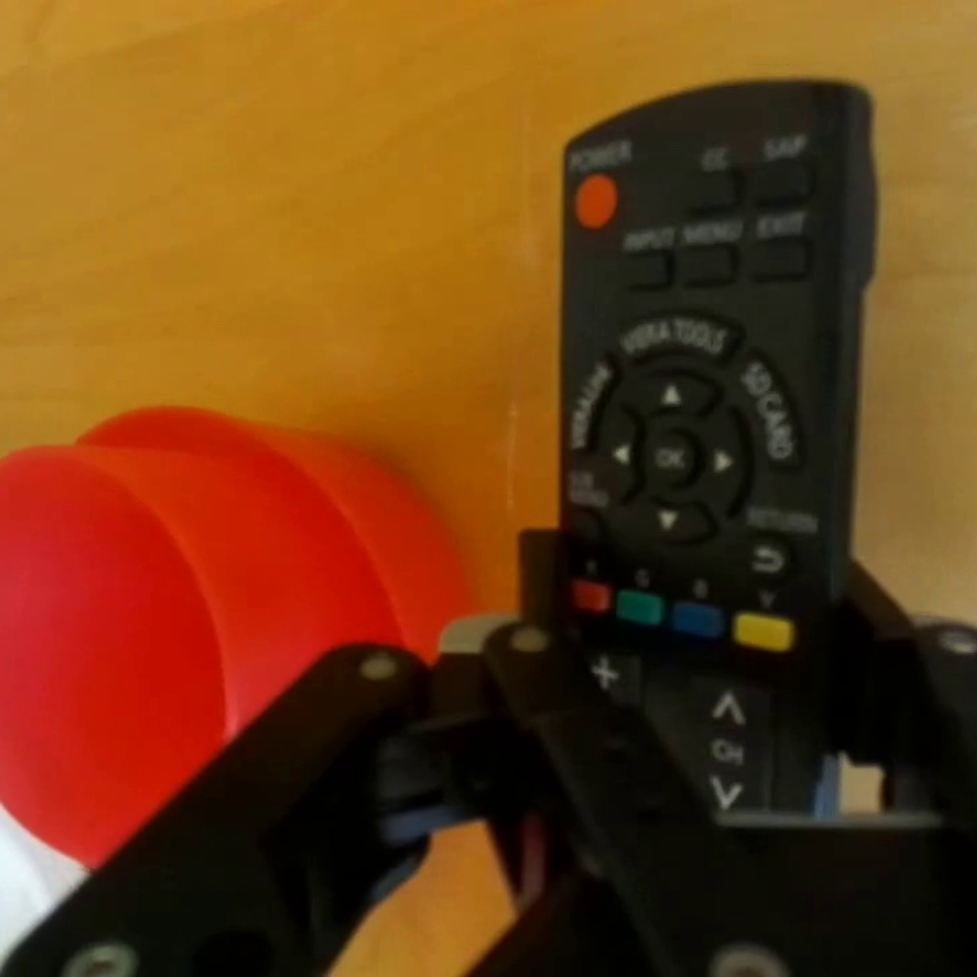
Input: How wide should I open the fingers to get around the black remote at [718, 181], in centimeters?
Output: 4 cm.
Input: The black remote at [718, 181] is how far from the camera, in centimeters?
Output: 13 cm.
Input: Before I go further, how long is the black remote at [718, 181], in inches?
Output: 3 in.
